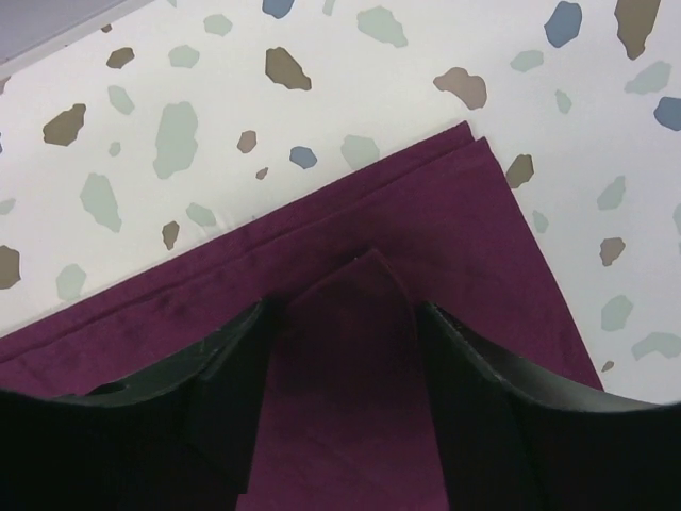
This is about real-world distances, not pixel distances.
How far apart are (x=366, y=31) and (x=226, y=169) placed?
0.07 m

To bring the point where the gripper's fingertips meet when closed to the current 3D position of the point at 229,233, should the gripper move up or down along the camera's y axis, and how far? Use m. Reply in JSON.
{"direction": "up", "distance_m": 0.028}

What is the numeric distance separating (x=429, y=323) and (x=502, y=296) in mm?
37

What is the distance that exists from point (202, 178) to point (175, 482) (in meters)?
0.11

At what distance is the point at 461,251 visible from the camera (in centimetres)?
14.9

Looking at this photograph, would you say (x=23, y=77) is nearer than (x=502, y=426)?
No

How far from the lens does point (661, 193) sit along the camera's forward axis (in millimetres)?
149

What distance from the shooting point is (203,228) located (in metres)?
0.15

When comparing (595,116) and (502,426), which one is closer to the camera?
(502,426)

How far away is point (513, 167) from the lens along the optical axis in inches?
5.86

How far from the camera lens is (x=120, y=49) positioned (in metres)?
0.15

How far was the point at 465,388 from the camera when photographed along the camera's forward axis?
0.300ft

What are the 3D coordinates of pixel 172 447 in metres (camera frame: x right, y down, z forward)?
(-0.028, 0.030, 0.067)

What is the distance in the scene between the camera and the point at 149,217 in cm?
15.1

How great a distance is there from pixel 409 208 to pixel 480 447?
86mm

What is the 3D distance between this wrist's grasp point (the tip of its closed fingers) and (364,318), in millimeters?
7

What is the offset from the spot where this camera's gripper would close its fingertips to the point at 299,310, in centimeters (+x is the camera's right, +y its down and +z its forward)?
(-1.6, -0.1, 0.1)

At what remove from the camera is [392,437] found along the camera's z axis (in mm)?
155

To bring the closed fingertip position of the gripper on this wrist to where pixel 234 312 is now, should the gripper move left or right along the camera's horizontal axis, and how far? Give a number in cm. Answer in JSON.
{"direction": "left", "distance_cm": 4.0}

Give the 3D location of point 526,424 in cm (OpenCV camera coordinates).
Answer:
(2.6, 2.4, 6.1)

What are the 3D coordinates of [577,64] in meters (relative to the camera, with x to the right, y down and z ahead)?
(0.081, -0.070, 0.146)

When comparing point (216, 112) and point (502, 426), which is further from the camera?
point (216, 112)

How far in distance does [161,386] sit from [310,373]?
0.08 metres

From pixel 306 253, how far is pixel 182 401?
0.08m

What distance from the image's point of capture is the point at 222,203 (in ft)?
0.49
